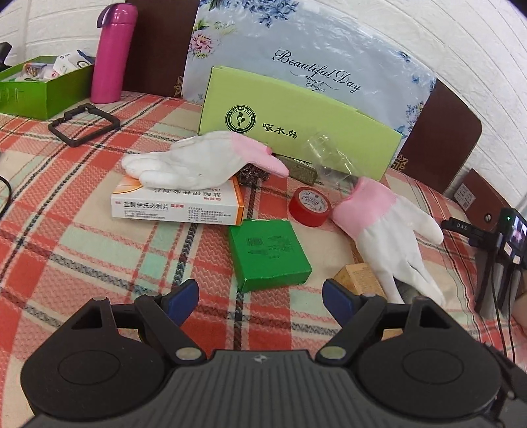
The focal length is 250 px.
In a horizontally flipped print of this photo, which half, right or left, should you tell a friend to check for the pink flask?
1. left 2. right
2
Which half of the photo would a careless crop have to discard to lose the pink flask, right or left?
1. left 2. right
1
